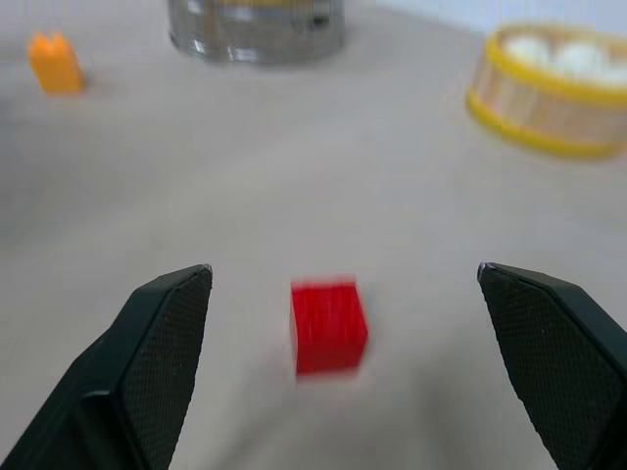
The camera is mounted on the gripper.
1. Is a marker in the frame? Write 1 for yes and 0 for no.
0
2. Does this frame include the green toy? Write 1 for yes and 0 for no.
0
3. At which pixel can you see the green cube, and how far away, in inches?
This photo doesn't show any green cube.
